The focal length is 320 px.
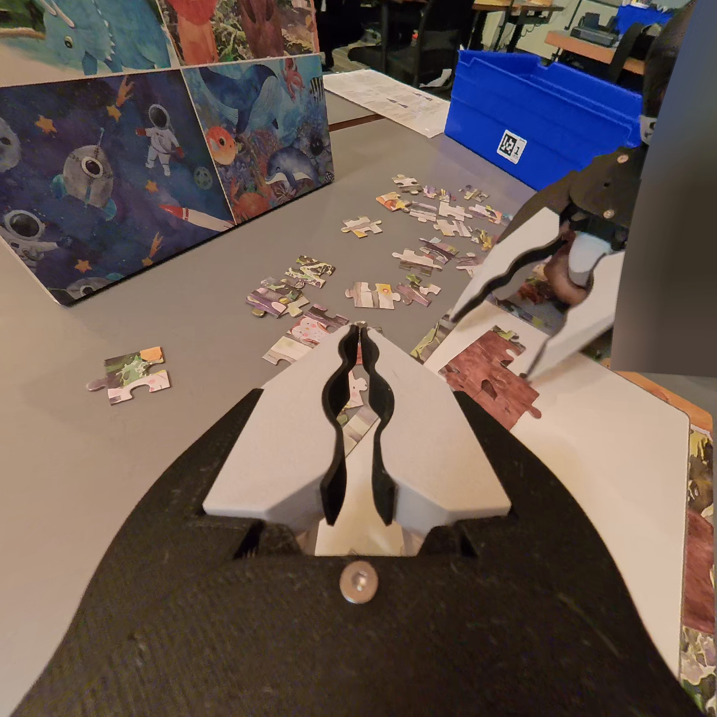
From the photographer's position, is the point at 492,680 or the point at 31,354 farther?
the point at 31,354

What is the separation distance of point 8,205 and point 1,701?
23.2cm

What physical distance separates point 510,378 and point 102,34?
342 mm

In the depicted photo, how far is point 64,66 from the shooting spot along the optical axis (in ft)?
0.62

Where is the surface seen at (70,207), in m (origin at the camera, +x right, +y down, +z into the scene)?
(-0.181, -0.095, 0.209)

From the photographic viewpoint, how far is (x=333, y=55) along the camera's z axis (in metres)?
2.48

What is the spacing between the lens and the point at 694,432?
0.24 m

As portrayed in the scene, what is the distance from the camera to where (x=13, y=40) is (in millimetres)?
171

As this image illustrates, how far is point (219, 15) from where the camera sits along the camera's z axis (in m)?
0.24

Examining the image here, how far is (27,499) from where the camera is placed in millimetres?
155

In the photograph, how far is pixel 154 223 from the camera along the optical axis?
0.822ft

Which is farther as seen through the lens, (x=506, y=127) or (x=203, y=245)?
(x=506, y=127)

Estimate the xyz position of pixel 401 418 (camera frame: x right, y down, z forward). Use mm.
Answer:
(12, 16, 86)

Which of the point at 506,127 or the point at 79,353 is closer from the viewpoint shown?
the point at 79,353

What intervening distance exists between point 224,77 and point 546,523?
1.141 ft

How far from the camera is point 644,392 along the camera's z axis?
10.01 inches

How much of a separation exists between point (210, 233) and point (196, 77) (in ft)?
0.35
